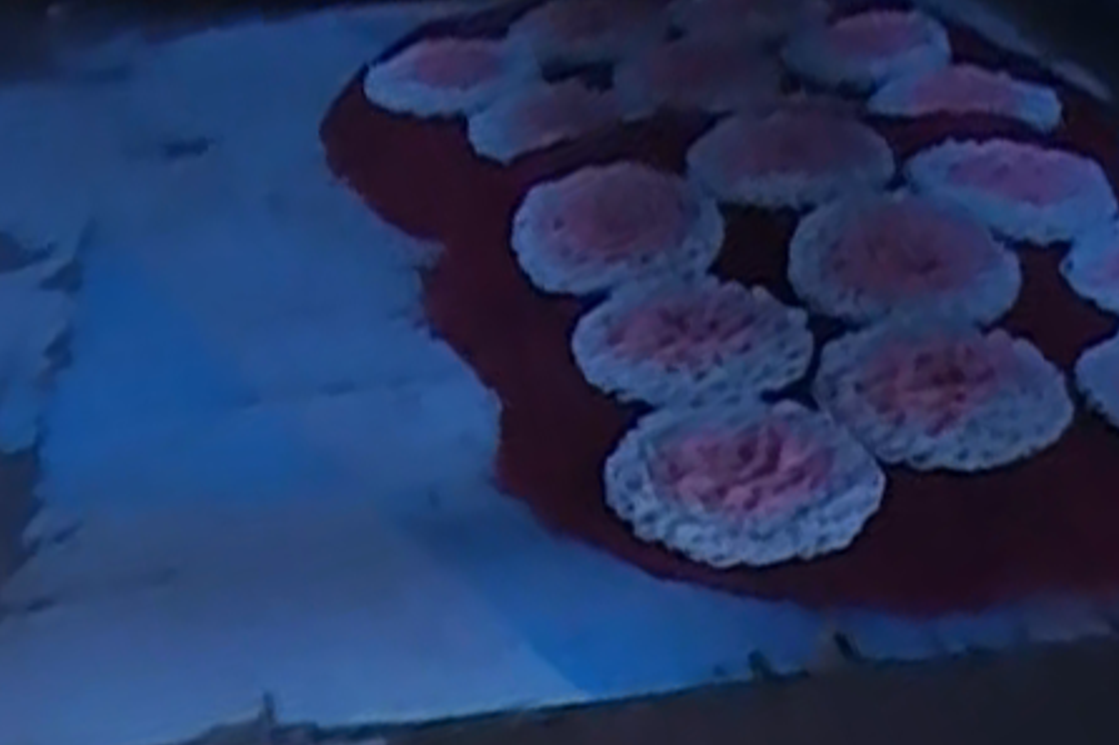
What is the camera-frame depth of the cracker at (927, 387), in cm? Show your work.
Opposite edges: (813, 395), (1069, 395)
True size parallel to the image plane ≈ 8.3 cm
Apparent size = 1069 - 813 = 256 px
Focal length ≈ 1770 px
Depth = focal length * true size / apparent size = 1770 * 8.3 / 256 = 57.4 cm
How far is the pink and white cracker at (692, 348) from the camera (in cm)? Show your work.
Opposite edges: (571, 353), (808, 328)
True size parallel to the image plane ≈ 8.2 cm
Apparent size = sqrt((808 - 571)^2 + (353 - 328)^2) = 238 px
Depth = focal length * true size / apparent size = 1770 * 8.2 / 238 = 61.0 cm
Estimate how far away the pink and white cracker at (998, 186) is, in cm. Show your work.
Opposite edges: (904, 167), (1117, 210)
True size parallel to the image plane ≈ 8.4 cm
Apparent size = sqrt((1117 - 904)^2 + (210 - 167)^2) = 217 px
Depth = focal length * true size / apparent size = 1770 * 8.4 / 217 = 68.5 cm
